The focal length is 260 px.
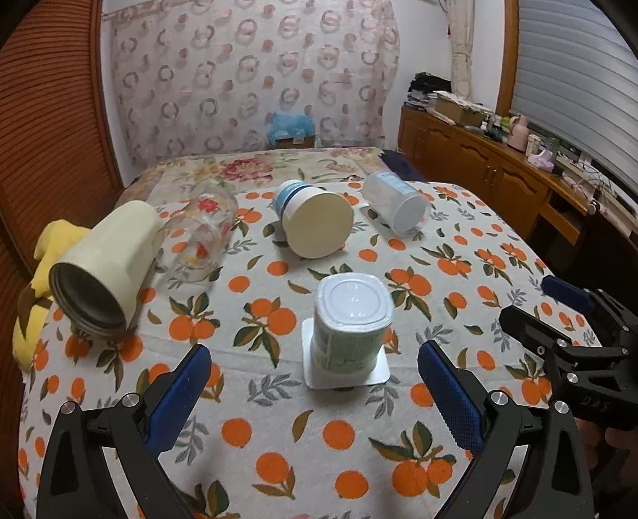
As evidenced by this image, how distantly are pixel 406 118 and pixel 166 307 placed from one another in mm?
2357

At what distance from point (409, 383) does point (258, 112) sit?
6.935 feet

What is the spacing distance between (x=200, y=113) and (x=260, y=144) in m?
0.574

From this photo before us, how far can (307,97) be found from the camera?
5.832ft

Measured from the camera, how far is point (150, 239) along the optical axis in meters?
0.222

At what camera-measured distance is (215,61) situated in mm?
1406

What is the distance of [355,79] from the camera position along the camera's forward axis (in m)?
1.710

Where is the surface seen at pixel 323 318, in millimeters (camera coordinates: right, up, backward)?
(3, -32, -140)

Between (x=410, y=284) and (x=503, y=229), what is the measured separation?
0.802 feet

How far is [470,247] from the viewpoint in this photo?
300 millimetres

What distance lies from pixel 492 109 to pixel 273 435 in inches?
88.93

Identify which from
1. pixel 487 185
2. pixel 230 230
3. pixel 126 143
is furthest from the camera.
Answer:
pixel 126 143

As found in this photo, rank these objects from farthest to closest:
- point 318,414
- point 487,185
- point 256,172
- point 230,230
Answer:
point 487,185, point 256,172, point 230,230, point 318,414

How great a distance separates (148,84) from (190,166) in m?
1.111

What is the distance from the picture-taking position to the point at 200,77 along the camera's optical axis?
4.768 feet

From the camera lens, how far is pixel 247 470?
4.59 inches

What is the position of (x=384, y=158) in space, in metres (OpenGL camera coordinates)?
(0.365, 0.566, -1.339)

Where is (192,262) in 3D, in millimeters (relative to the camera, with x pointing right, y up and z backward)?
(-136, -2, -254)

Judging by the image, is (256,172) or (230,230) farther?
(256,172)

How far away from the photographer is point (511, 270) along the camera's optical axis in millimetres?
269

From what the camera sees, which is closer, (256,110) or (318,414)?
(318,414)

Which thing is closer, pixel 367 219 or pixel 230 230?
pixel 230 230

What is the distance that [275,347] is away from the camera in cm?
18.9
